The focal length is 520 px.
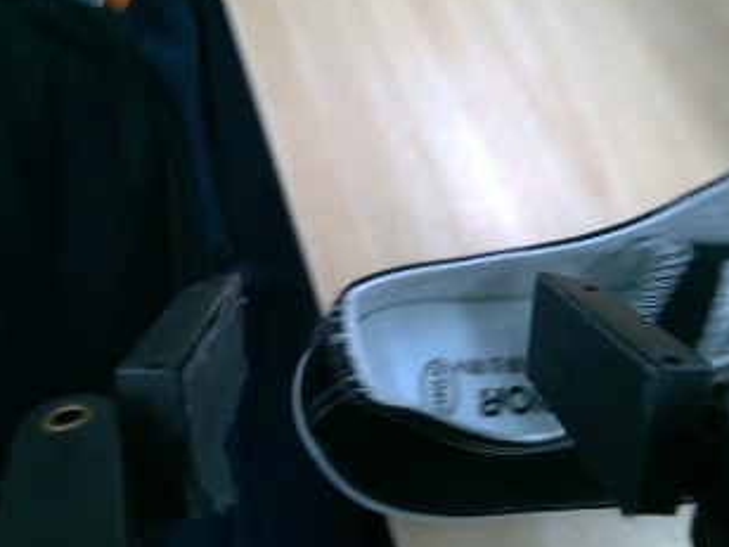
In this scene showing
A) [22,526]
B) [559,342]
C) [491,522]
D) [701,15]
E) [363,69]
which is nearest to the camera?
[22,526]

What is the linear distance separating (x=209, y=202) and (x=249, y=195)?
1.9 cm

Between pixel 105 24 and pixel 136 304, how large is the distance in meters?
0.16

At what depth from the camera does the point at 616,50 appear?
0.24 metres

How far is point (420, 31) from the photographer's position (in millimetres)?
231

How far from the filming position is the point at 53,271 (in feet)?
0.64

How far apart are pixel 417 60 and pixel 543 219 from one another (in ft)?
0.29

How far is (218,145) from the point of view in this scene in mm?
239

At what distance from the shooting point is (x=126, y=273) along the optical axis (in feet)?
0.69

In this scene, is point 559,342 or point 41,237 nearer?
point 559,342

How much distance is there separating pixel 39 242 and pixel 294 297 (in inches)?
4.04

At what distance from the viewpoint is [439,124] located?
0.702ft

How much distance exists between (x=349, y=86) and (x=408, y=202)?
2.33 inches

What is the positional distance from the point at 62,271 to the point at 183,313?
14.6 centimetres

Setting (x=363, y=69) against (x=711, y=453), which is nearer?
(x=711, y=453)

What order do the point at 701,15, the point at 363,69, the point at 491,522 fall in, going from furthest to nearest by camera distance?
the point at 701,15, the point at 363,69, the point at 491,522

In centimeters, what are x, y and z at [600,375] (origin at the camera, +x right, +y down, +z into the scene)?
(3.5, 1.5, 7.8)

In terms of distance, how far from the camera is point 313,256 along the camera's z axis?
18.9 cm

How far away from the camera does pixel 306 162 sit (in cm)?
20.2

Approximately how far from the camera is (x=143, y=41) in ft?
0.86

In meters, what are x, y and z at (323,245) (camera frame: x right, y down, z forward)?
(-0.016, -0.011, 0.191)

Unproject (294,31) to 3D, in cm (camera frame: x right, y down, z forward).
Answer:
(-3.1, -10.7, 22.6)

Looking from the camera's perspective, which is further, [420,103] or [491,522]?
[420,103]
